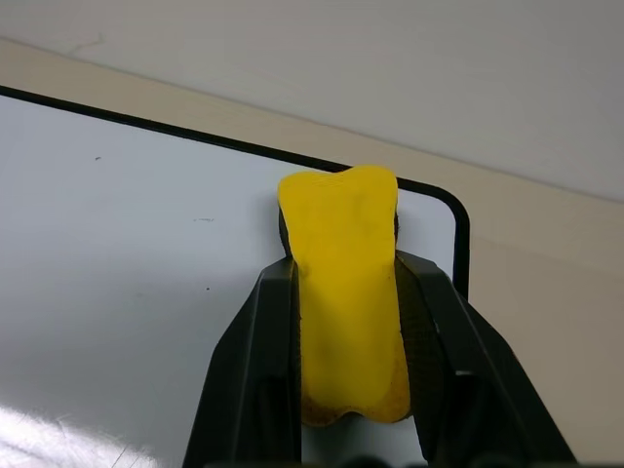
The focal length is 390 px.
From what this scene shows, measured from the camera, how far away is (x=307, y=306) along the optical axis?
94 millimetres

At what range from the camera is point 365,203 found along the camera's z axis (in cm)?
10.6

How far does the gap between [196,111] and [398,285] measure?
112mm

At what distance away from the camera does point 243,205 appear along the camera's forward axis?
4.98 inches

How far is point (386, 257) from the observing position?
99 mm

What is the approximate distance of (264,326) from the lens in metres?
0.068

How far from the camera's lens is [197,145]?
13.9 cm

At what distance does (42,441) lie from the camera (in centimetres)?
8.8

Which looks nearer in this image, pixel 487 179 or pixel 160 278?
pixel 160 278

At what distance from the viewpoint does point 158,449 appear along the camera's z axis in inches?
3.52

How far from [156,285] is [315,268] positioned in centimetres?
4.8

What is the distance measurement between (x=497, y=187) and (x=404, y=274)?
86 millimetres

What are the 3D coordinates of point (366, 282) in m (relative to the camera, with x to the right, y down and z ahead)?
(0.015, 0.012, 0.097)

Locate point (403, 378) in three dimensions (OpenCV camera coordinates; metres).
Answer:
(0.022, 0.034, 0.089)

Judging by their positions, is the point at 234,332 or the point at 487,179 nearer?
the point at 234,332

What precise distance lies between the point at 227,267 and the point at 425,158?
0.095 metres

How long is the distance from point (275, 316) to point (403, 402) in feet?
0.134

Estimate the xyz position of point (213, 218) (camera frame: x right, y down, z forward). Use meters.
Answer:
(-0.030, -0.005, 0.123)

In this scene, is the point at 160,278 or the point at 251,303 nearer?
the point at 251,303

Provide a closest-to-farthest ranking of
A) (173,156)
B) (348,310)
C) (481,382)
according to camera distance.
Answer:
(481,382) → (348,310) → (173,156)

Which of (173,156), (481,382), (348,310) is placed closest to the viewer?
(481,382)

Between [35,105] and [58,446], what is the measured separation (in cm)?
12.1

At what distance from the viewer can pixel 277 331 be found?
67mm
